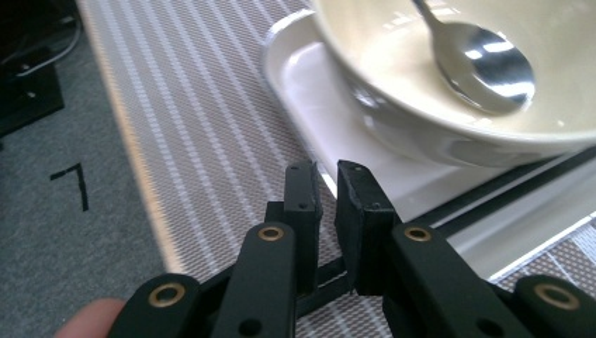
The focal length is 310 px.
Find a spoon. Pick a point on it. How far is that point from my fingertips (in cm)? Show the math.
Where the fingertips would meet: pixel (323, 188), depth ≈ 11.4 cm
Spoon: pixel (484, 64), depth ≈ 12.5 cm
Forward = object depth - fingertip depth = 12.5 - 11.4 = 1.1 cm
Right of the fingertips ≈ 6.7 cm
Down from the fingertips ≈ -5.1 cm
Total distance = √(forward² + right² + down²) = √(1.1² + 6.7² + (-5.1)²) = 8.5 cm
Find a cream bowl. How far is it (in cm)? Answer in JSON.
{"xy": [423, 85], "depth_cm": 14.7}
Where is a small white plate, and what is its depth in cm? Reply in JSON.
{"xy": [309, 92], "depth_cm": 16.6}
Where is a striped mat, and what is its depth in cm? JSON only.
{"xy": [197, 106], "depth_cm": 17.0}
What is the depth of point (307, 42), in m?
0.176
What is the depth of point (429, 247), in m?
0.065
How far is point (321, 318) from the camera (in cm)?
12.6
